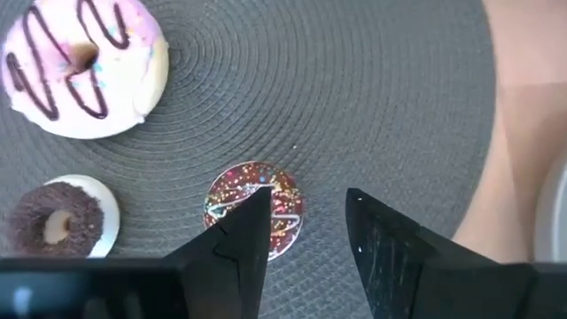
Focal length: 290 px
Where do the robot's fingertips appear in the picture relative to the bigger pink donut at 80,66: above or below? below
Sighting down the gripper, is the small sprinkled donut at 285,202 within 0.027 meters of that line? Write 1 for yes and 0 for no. 1
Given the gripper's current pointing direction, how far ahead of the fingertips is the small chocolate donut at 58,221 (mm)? ~20 millimeters
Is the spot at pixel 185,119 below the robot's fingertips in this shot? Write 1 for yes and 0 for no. 0
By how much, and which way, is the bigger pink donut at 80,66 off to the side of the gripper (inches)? 4.6 inches to the left
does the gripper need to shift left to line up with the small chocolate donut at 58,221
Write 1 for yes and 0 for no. 1
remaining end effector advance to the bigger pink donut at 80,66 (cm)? ~5.9 centimeters
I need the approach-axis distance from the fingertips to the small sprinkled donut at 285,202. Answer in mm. ~24 millimeters
